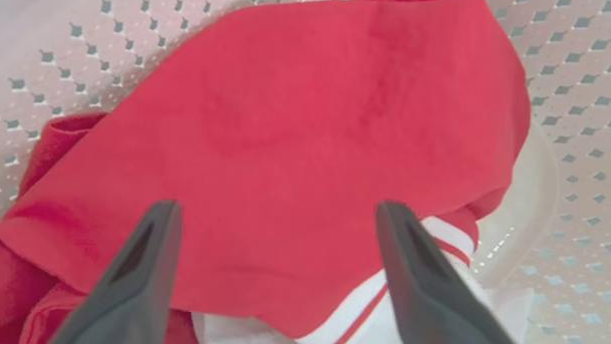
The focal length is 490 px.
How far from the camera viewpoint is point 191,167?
0.177 metres

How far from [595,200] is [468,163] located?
0.083 meters

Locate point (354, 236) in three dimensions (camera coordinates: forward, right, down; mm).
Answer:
(174, 17, 22)

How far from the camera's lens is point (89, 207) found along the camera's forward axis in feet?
0.544

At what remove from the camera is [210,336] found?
0.550ft

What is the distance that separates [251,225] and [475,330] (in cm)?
11.0

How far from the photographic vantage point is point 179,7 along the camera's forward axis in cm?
19.8

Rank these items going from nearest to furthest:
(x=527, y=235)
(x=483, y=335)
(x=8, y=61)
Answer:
1. (x=483, y=335)
2. (x=8, y=61)
3. (x=527, y=235)

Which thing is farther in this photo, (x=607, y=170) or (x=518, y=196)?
(x=518, y=196)

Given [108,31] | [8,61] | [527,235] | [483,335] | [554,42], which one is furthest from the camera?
[527,235]

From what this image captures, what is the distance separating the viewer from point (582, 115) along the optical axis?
223mm

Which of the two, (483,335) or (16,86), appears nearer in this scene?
(483,335)

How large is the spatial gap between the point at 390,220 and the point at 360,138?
9.0cm

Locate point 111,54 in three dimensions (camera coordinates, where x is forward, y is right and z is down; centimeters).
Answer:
(19.2, -7.7, -4.6)

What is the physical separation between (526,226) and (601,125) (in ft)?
0.212

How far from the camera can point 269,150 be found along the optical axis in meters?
0.179

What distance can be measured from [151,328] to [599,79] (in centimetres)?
20.1

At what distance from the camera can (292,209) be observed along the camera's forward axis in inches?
6.95

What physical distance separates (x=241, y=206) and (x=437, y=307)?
0.353 feet

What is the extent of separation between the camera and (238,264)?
168mm

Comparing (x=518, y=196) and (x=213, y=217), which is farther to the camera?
(x=518, y=196)

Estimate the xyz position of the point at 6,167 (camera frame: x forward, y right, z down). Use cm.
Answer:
(18.6, -11.4, -0.1)

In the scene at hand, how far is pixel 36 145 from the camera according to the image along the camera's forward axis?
0.189m
